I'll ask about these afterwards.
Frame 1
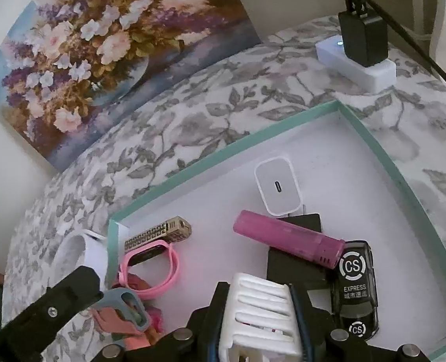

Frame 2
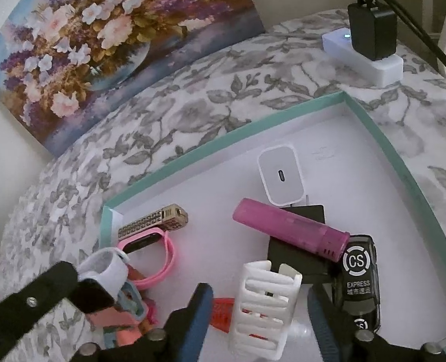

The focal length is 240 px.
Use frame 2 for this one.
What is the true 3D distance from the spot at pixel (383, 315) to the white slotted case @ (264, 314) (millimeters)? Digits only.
92

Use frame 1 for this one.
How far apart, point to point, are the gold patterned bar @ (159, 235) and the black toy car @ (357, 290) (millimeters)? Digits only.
183

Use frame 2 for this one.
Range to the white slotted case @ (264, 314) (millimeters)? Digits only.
106

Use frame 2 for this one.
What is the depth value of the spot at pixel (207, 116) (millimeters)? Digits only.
308

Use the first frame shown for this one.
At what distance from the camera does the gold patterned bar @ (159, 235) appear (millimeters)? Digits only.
230

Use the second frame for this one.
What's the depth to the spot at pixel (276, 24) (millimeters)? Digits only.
400

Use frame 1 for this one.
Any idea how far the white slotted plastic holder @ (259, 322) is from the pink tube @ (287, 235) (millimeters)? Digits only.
79

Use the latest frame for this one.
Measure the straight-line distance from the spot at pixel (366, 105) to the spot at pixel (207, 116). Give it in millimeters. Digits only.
191

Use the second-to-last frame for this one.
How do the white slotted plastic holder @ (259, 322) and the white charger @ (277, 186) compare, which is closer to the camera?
white slotted plastic holder

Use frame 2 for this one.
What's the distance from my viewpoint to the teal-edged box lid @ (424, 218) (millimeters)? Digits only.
127

